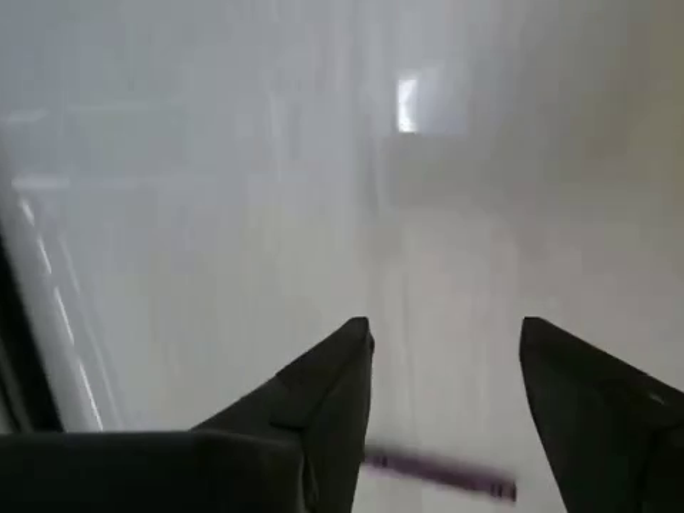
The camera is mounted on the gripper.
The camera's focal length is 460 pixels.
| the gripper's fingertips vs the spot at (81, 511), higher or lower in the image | higher |
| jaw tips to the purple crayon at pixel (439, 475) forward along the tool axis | 86mm |
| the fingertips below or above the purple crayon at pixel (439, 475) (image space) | above |
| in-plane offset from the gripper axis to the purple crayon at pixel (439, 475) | 8mm to the right, then 127mm down |
